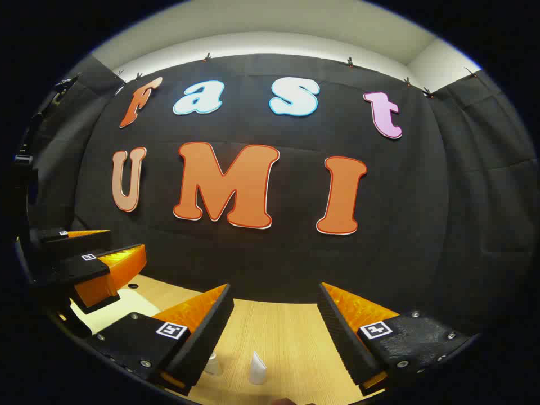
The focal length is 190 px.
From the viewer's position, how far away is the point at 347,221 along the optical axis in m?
0.589

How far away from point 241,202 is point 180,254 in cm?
32.0

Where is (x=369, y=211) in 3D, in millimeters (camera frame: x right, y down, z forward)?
(350, 27, 589)

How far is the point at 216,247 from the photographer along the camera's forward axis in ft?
1.948

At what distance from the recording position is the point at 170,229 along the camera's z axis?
23.40 inches

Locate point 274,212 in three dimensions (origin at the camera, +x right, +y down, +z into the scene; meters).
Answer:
(0.016, 0.034, 0.582)

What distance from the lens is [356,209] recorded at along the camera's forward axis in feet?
1.929

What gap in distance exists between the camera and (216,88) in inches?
22.68

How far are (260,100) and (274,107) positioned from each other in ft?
0.204

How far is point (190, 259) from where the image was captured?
23.59 inches

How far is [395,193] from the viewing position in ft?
1.924

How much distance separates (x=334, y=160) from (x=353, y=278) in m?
0.496

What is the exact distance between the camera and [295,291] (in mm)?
606

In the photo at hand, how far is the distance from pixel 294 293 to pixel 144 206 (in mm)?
681
